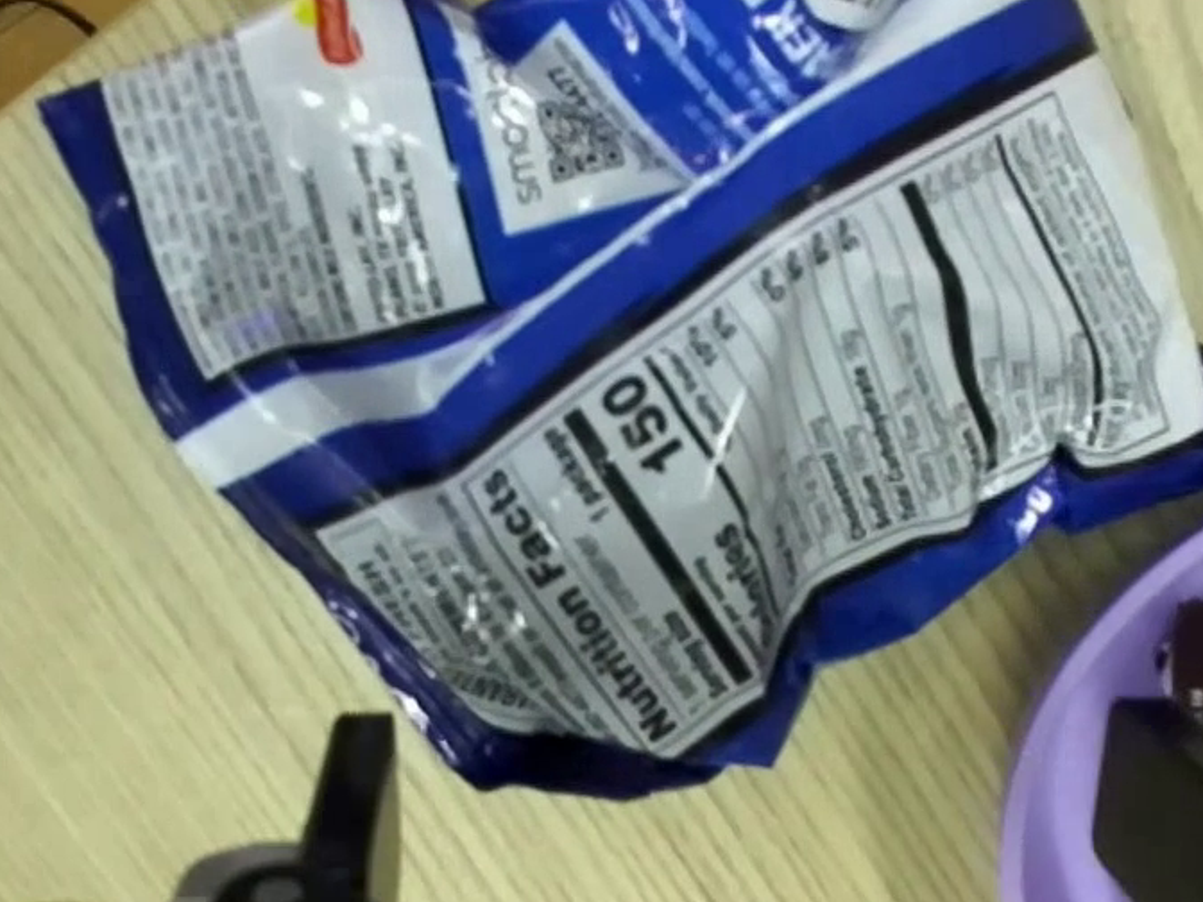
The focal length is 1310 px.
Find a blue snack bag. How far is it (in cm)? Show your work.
Location: (670, 391)
Opposite edges: (246, 517), (1101, 62)
Span in the image = √((1101 - 246)² + (517 - 62)²) = 969 px
Actual span ≈ 12.3 cm
Distance from the camera = focal length × actual span / span in the image = 1310 × 12.3 / 969 = 16.6 cm
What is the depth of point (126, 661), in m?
0.241
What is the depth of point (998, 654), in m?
0.222
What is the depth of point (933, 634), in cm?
22.3
